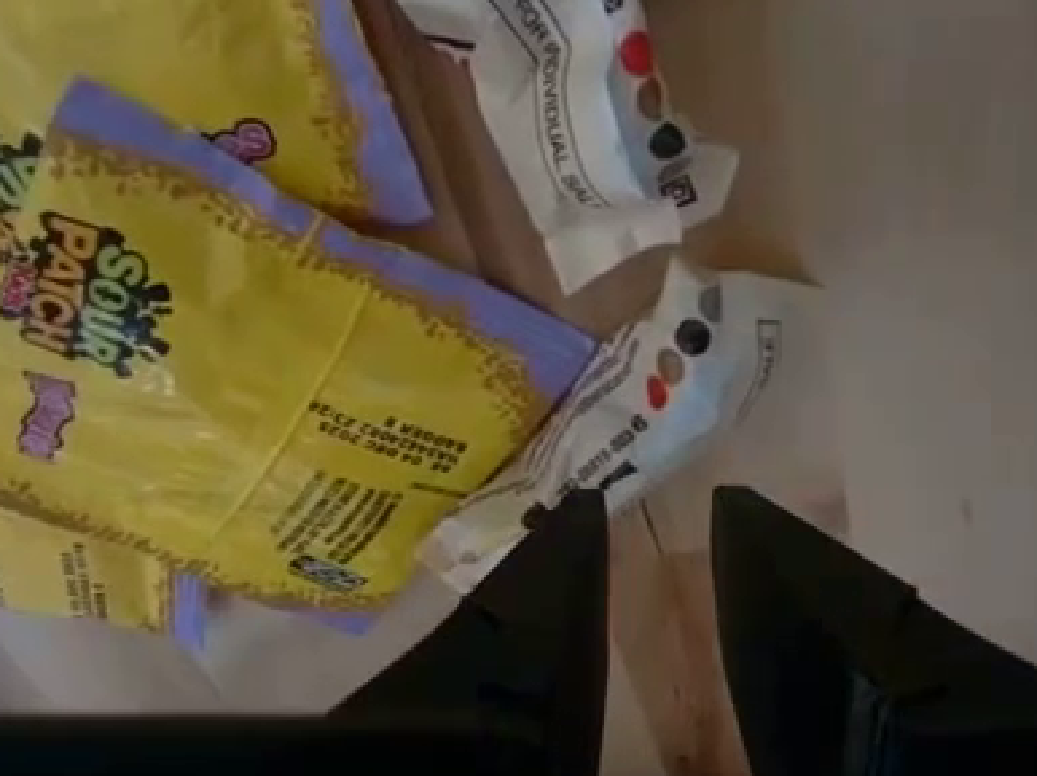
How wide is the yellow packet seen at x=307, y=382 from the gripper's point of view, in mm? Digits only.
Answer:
73
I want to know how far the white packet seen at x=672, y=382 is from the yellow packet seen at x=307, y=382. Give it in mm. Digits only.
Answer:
53
